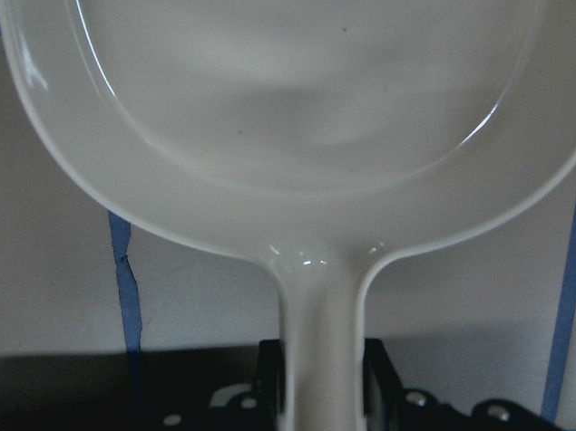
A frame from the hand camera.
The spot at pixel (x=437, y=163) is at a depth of 8 in.
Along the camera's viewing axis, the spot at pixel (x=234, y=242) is 6 in out.
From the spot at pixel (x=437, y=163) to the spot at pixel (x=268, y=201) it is 3 in.
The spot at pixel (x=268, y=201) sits 7 in from the camera.
